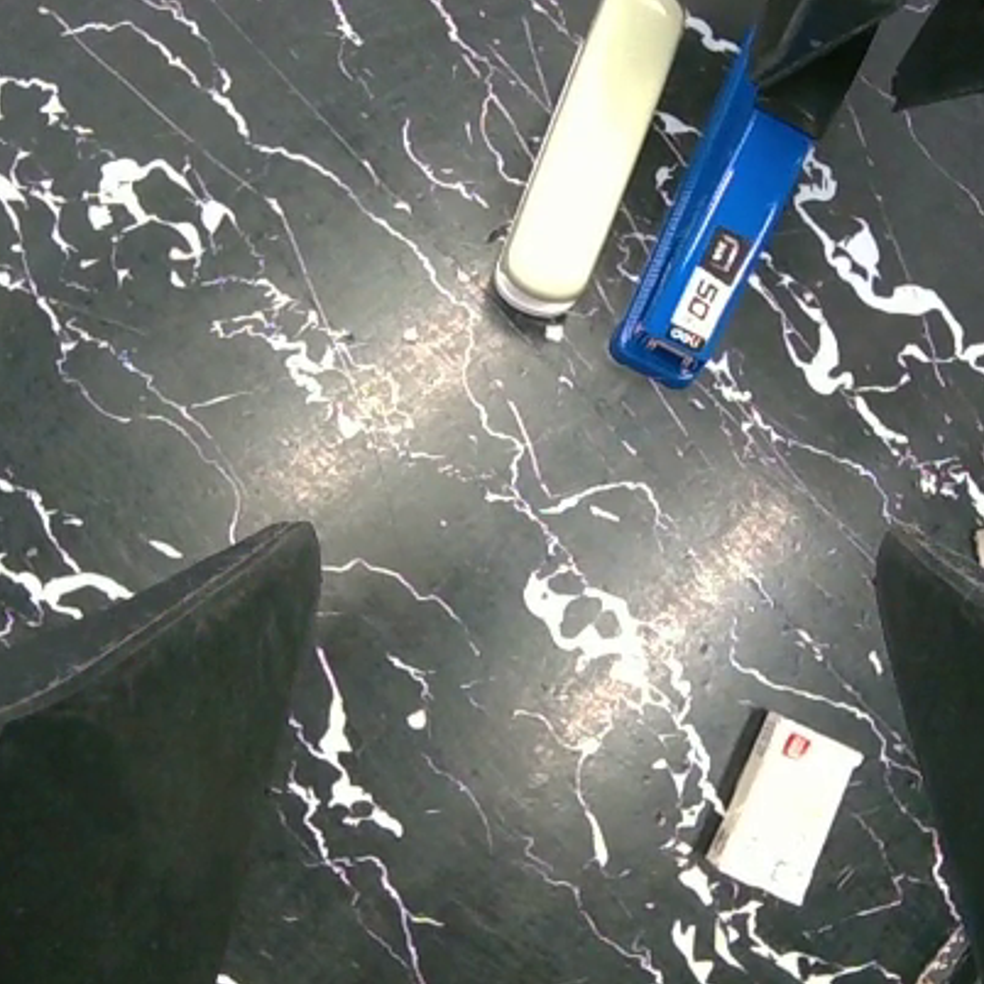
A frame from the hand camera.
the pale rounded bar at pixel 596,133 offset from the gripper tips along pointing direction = 18.0 centimetres
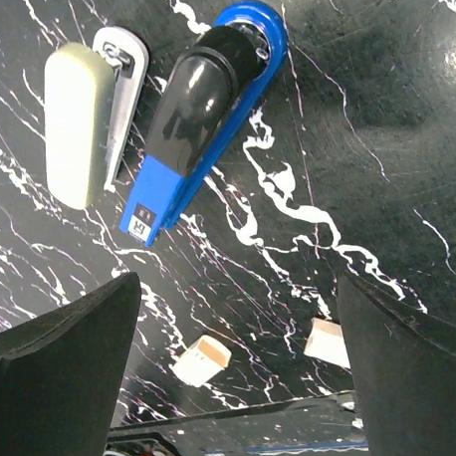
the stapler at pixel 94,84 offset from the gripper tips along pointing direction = 8.2 centimetres
